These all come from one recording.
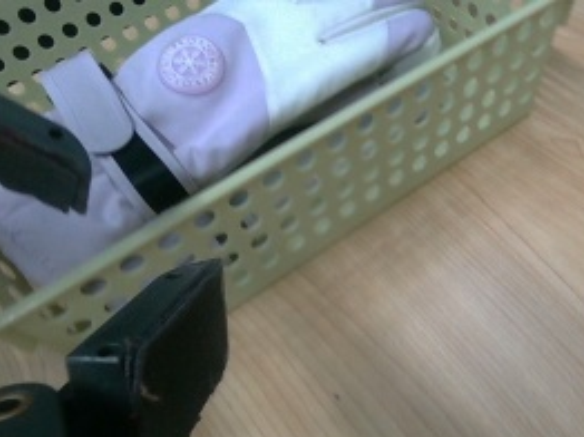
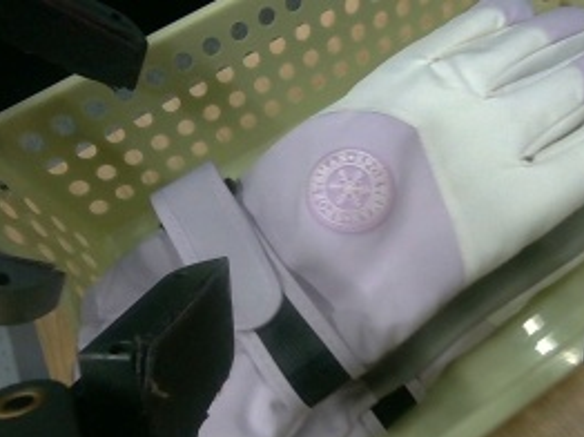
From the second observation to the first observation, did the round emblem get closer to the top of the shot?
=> yes
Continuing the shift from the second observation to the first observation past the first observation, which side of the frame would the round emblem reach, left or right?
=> left
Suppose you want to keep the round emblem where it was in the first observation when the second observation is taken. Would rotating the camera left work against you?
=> yes
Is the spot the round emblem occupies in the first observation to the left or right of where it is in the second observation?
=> left
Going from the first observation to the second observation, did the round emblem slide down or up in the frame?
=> down
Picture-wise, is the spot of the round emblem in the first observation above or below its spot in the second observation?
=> above
